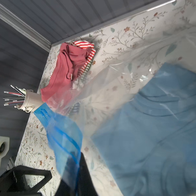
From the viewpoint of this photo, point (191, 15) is 30 centimeters away.
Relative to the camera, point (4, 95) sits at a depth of 53 centimeters.
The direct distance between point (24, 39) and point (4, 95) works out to 33 centimeters.
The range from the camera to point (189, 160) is 22 centimeters.
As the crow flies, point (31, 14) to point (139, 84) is 58 centimeters.
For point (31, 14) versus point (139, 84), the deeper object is point (31, 14).
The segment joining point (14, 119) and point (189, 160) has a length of 75 centimeters.
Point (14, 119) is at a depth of 59 centimeters.
